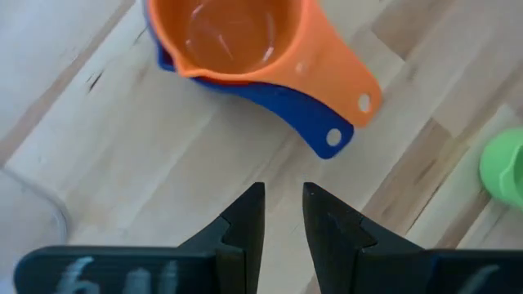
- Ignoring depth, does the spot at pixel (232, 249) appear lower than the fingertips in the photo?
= yes
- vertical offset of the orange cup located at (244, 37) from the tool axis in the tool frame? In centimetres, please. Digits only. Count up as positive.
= 6.6
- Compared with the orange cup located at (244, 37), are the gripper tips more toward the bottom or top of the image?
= bottom
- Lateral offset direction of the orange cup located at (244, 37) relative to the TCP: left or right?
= left
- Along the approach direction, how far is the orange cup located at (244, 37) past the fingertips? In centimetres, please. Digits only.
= 10.5
